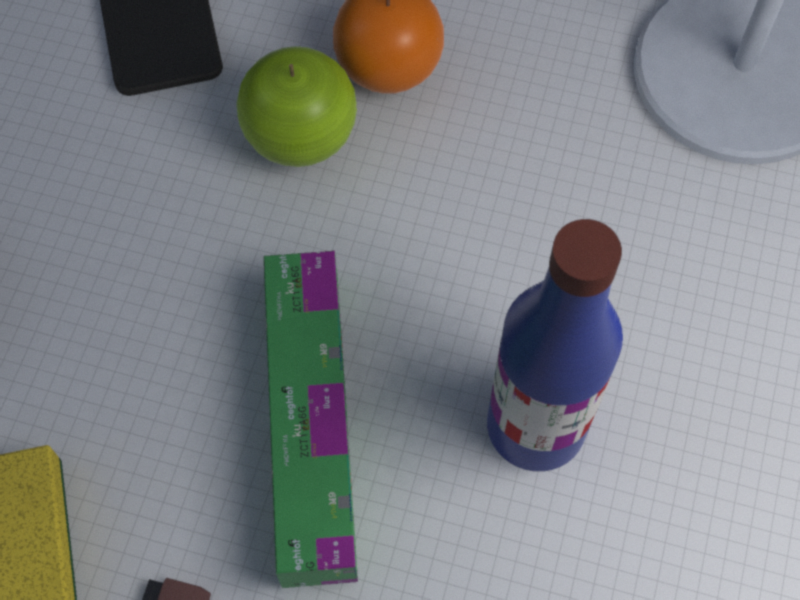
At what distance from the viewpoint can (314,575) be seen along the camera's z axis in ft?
2.27

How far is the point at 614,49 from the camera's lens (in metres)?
0.87

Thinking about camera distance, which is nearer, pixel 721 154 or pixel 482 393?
pixel 482 393

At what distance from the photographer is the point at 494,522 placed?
2.397 feet

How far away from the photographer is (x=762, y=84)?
2.753 ft

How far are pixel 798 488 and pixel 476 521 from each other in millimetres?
190

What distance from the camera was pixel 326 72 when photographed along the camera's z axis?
2.567 ft

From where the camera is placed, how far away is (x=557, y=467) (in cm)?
74.2

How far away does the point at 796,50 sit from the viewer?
0.85 meters

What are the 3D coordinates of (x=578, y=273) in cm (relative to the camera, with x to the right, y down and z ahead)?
(7.7, -1.1, 54.1)

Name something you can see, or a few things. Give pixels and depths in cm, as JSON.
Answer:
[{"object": "bottle", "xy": [557, 352], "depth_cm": 59.9}]

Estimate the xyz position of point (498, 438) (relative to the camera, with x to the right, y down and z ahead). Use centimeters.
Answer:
(5.7, 8.0, 72.9)

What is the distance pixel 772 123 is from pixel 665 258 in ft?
0.39

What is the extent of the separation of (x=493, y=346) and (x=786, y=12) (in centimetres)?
31.9

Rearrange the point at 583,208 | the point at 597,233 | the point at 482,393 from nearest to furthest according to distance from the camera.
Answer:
the point at 597,233
the point at 482,393
the point at 583,208

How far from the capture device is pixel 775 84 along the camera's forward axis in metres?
0.84

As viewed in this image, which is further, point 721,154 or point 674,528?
point 721,154

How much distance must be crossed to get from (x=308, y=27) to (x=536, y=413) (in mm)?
360
